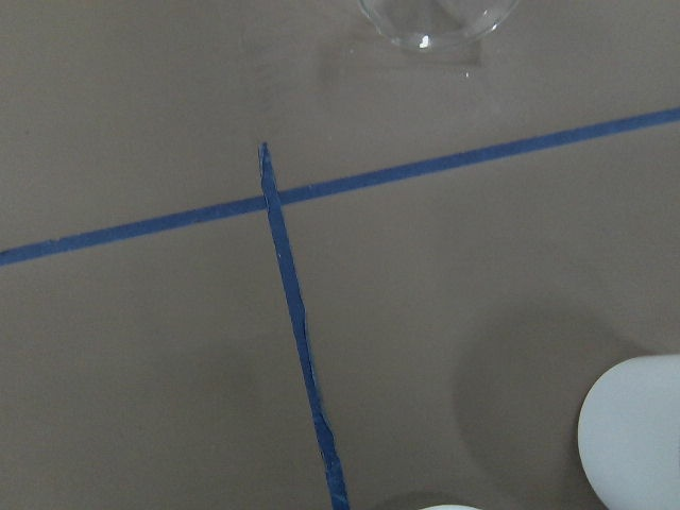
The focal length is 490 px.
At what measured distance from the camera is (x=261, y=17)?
342 millimetres

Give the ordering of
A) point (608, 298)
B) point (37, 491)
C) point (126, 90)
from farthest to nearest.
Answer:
point (126, 90)
point (608, 298)
point (37, 491)

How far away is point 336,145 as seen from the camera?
0.321 meters

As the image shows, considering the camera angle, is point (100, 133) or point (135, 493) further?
point (100, 133)

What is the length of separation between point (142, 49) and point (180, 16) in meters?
0.035

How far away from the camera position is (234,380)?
0.285m

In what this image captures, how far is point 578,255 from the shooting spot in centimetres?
31.0

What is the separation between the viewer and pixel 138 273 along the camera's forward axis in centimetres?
29.8

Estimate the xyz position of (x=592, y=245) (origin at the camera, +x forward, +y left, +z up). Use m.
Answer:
(0.312, -0.160, 0.007)

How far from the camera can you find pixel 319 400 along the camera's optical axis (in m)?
0.284

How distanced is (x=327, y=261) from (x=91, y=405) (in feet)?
0.519

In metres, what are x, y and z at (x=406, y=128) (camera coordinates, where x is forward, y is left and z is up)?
(0.326, -0.044, 0.085)

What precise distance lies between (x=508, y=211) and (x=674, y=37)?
0.613 feet

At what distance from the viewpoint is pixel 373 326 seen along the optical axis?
29.5 centimetres

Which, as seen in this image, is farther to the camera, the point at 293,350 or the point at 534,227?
the point at 534,227

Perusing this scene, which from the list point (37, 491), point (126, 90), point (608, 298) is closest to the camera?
point (37, 491)

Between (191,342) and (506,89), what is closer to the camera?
(191,342)

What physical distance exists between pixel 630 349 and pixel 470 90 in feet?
0.633

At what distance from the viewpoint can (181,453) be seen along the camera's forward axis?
0.276m

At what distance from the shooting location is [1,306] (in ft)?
0.954

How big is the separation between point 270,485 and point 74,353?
136mm

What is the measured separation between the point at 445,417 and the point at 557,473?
0.229ft

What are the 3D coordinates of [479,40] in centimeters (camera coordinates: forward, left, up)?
(34.3, -9.7, 15.1)
